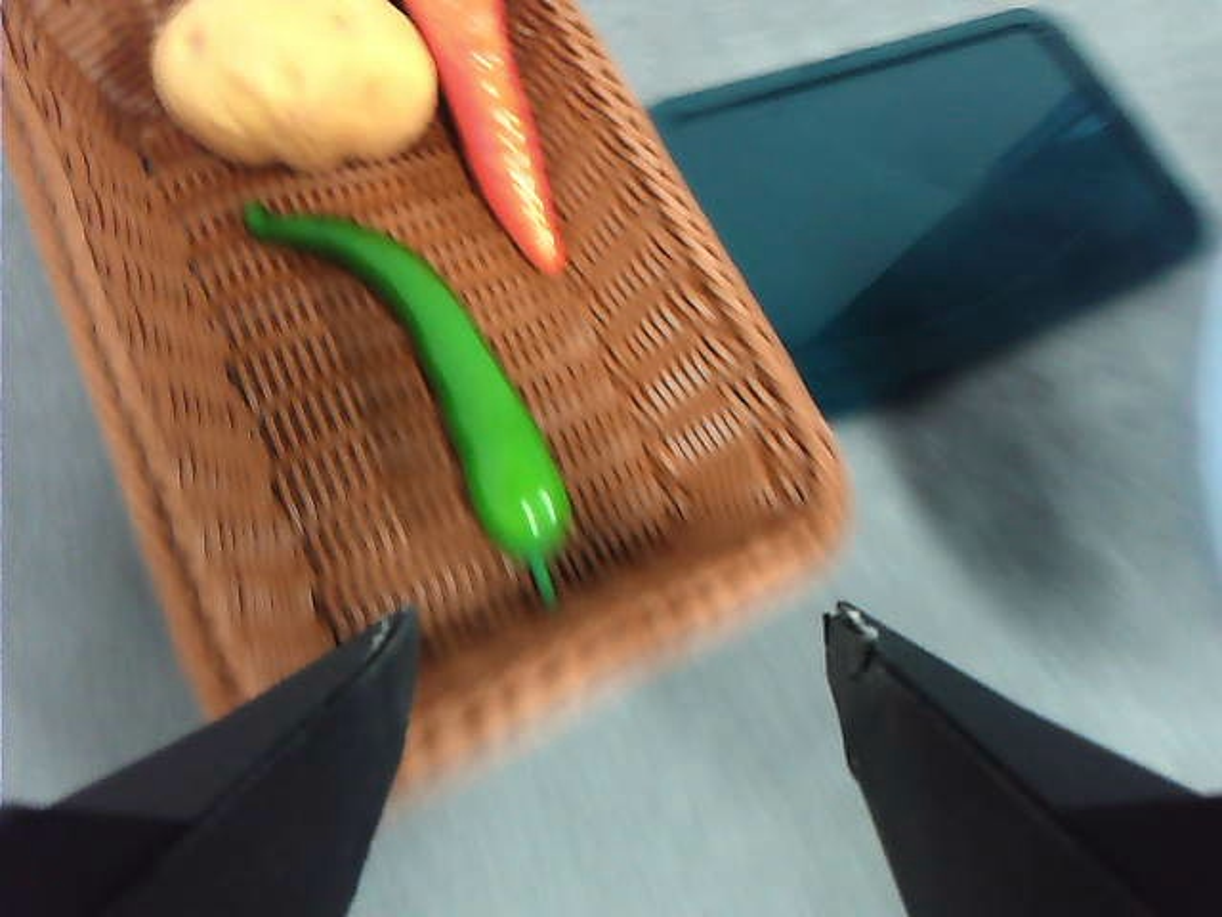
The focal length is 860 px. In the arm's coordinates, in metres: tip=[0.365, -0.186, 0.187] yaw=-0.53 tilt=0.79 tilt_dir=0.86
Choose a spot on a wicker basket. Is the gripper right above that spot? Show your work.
Wicker basket: at (745, 447)
Where the gripper would land: (532, 750)
Offset right in the picture ≈ 0.065 m
Offset up in the picture ≈ 0.095 m
Picture right, in the arm's axes = (cos(yaw), sin(yaw)) = (cos(-0.53), sin(-0.53)) = (0.863, -0.506)
Picture up, in the arm's axes = (-sin(yaw), cos(yaw)) = (0.506, 0.863)
Move = offset right × picture right + offset up × picture up = 0.065 × (0.863, -0.506) + 0.095 × (0.506, 0.863) = (0.104, 0.049) m
Goal = tip + move = (0.365, -0.186) + (0.104, 0.049) = (0.469, -0.137) m
Length of the move = √(0.104² + 0.049²) = 0.115 m
Lined up (within 0.02 m)? 0.115 ≥ 0.02, so no
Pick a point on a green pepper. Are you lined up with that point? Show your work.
Green pepper: at (468, 390)
Where the gripper would land: (532, 750)
Offset right in the picture ≈ -0.029 m
Offset up in the picture ≈ 0.108 m
Picture right, in the arm's axes = (cos(yaw), sin(yaw)) = (cos(-0.53), sin(-0.53)) = (0.863, -0.506)
Picture up, in the arm's axes = (-sin(yaw), cos(yaw)) = (0.506, 0.863)
Move = offset right × picture right + offset up × picture up = -0.029 × (0.863, -0.506) + 0.108 × (0.506, 0.863) = (0.030, 0.108) m
Goal = tip + move = (0.365, -0.186) + (0.030, 0.108) = (0.395, -0.078) m
Length of the move = √(0.030² + 0.108²) = 0.112 m
Lined up (within 0.02 m)? 0.112 ≥ 0.02, so no
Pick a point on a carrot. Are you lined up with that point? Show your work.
Carrot: at (495, 113)
Where the gripper would land: (532, 750)
Offset right in the picture ≈ -0.026 m
Offset up in the picture ≈ 0.217 m
Picture right, in the arm's axes = (cos(yaw), sin(yaw)) = (cos(-0.53), sin(-0.53)) = (0.863, -0.506)
Picture up, in the arm's axes = (-sin(yaw), cos(yaw)) = (0.506, 0.863)
Move = offset right × picture right + offset up × picture up = -0.026 × (0.863, -0.506) + 0.217 × (0.506, 0.863) = (0.087, 0.200) m
Goal = tip + move = (0.365, -0.186) + (0.087, 0.200) = (0.452, 0.014) m
Length of the move = √(0.087² + 0.200²) = 0.218 m
Lined up (within 0.02 m)? 0.218 ≥ 0.02, so no
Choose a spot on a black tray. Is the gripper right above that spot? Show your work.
Black tray: at (915, 190)
Where the gripper would land: (532, 750)
Offset right in the picture ≈ 0.170 m
Offset up in the picture ≈ 0.254 m
Picture right, in the arm's axes = (cos(yaw), sin(yaw)) = (cos(-0.53), sin(-0.53)) = (0.863, -0.506)
Picture up, in the arm's axes = (-sin(yaw), cos(yaw)) = (0.506, 0.863)
Move = offset right × picture right + offset up × picture up = 0.170 × (0.863, -0.506) + 0.254 × (0.506, 0.863) = (0.275, 0.133) m
Goal = tip + move = (0.365, -0.186) + (0.275, 0.133) = (0.640, -0.053) m
Length of the move = √(0.275² + 0.133²) = 0.305 m
Lined up (within 0.02 m)? 0.305 ≥ 0.02, so no
